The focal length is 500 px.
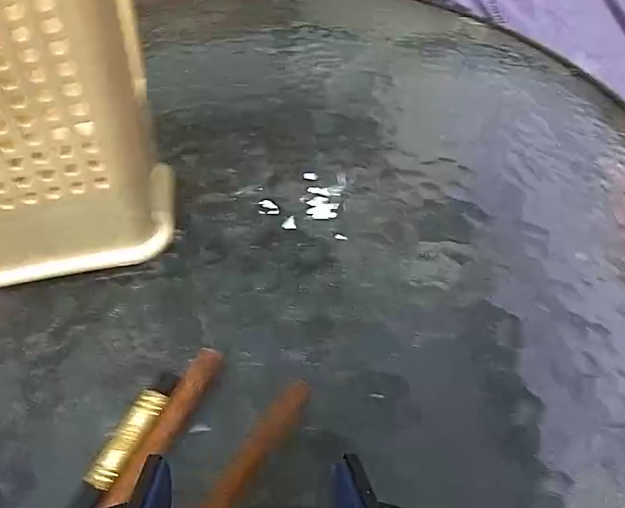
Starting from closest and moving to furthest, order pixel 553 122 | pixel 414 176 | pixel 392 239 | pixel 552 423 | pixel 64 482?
pixel 64 482
pixel 552 423
pixel 392 239
pixel 414 176
pixel 553 122

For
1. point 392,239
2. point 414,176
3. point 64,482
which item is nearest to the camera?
point 64,482

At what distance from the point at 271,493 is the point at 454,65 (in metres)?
0.306

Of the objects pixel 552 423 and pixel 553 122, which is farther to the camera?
pixel 553 122

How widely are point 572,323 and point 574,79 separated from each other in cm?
25.9

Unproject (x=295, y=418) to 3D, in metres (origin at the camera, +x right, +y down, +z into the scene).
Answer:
(-0.004, 0.047, 0.139)

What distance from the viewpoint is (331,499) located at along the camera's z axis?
0.122 m

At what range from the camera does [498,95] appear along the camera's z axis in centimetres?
29.7

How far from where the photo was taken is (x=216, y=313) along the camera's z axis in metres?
0.166

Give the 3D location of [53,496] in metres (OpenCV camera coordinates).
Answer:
(-0.074, 0.068, 0.116)

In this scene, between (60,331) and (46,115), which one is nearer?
(46,115)

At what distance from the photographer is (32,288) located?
0.565ft

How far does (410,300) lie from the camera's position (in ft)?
0.567

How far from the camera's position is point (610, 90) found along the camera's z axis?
0.330m

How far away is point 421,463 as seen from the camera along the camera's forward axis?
0.131 meters

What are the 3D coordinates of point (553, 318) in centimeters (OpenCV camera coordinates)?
(9.0, 2.1, 17.0)

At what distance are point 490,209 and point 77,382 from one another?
180 millimetres

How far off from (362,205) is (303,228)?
29mm

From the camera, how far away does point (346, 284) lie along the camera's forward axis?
0.580 ft

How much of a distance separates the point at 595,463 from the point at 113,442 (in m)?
0.149

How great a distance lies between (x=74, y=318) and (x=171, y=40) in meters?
0.273

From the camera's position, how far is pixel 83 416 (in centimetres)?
13.6

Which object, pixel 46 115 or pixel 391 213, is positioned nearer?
pixel 46 115
